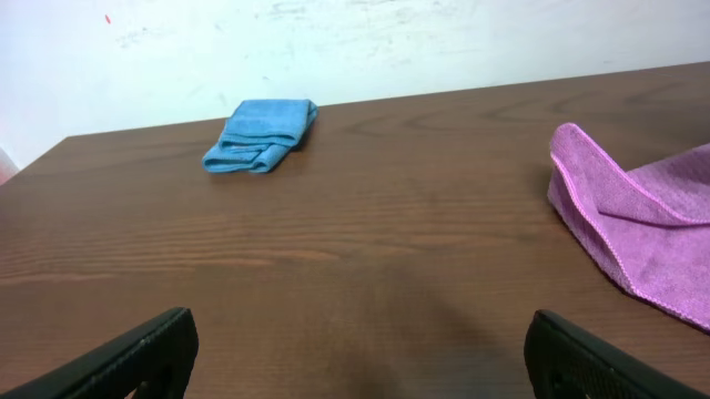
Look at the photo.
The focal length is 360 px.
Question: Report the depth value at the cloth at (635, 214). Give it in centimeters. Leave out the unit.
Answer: 31

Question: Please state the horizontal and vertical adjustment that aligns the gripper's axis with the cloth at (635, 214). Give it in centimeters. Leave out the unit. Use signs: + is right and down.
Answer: 24, 8

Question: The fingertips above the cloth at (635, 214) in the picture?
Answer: no

